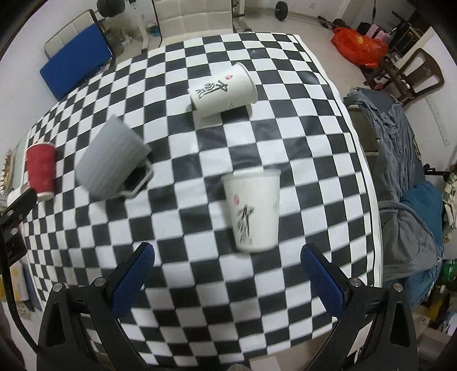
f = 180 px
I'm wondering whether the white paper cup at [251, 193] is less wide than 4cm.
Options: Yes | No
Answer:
No
